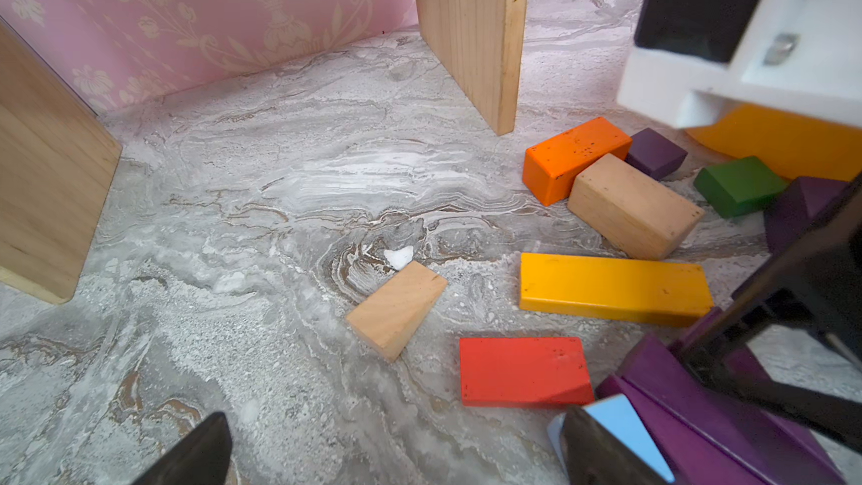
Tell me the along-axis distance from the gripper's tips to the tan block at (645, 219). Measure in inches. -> 4.1 in.
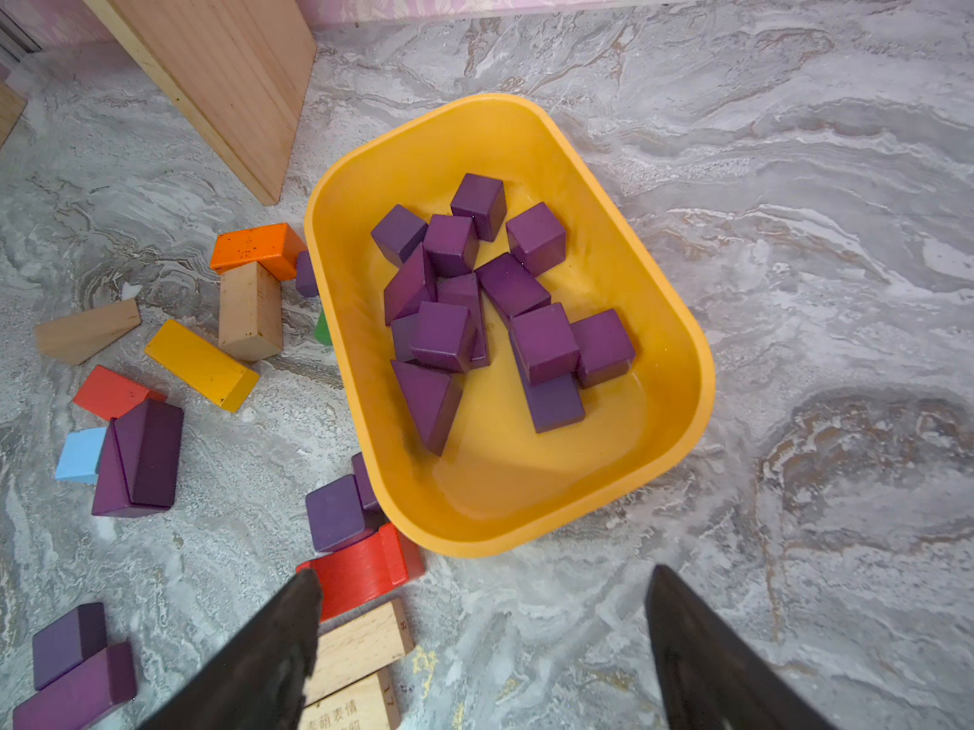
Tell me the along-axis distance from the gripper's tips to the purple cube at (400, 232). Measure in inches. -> 8.8 in.
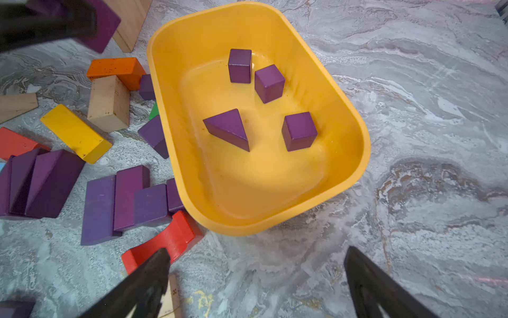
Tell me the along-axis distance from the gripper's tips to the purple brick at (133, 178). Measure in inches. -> 3.9 in.
